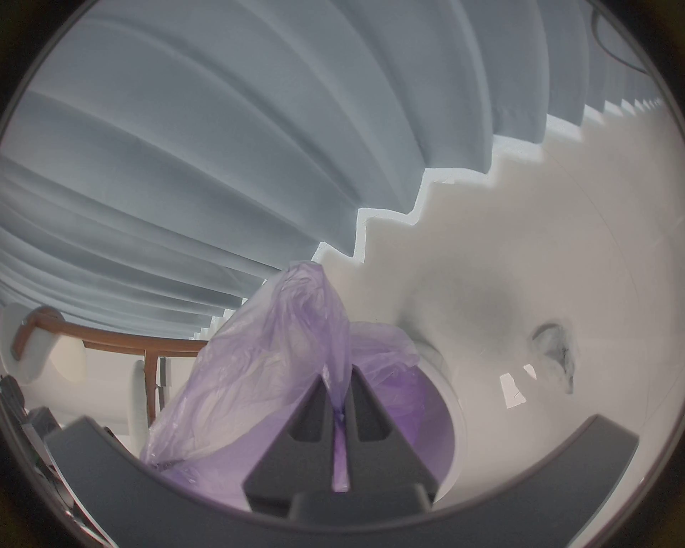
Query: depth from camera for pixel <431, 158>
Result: 37.5 cm
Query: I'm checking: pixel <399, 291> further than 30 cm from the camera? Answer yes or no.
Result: Yes
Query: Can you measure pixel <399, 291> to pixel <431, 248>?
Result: 11.9 cm
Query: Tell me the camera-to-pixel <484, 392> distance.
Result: 24.6 cm
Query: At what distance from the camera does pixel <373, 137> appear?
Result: 24.6 cm
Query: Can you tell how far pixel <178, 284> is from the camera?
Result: 51.4 cm
